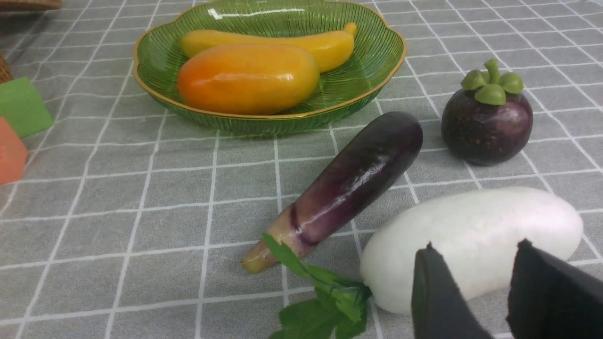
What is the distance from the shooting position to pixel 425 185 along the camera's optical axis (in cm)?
31.4

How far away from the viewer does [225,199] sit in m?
0.308

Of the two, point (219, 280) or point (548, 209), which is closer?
point (548, 209)

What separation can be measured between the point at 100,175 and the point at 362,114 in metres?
0.221

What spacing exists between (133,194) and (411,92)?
0.262 meters

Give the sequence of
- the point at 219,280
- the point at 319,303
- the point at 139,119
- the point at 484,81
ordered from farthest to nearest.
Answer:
1. the point at 139,119
2. the point at 484,81
3. the point at 219,280
4. the point at 319,303

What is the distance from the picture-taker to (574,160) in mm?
331

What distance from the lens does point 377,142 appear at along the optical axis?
29.4 centimetres

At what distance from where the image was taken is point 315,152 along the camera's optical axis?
0.345 meters

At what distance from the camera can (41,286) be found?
258 mm

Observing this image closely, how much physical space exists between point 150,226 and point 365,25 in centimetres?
29.7

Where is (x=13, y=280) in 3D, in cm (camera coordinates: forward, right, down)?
(26.1, -18.1, 6.3)

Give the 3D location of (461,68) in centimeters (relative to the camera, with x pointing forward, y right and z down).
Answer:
(44.0, 15.5, -11.2)

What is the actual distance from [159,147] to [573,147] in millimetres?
335

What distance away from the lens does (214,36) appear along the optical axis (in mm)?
417

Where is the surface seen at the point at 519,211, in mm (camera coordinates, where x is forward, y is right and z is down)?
(221, 108, 18)

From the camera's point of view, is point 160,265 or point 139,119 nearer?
point 160,265

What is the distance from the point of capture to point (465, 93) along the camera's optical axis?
0.312 metres

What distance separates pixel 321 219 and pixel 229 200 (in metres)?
0.080

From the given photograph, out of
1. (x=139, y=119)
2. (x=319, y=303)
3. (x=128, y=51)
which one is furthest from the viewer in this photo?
(x=128, y=51)

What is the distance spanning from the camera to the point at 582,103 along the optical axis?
388 mm

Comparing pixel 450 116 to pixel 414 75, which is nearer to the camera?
pixel 450 116

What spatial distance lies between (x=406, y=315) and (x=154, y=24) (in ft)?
1.562
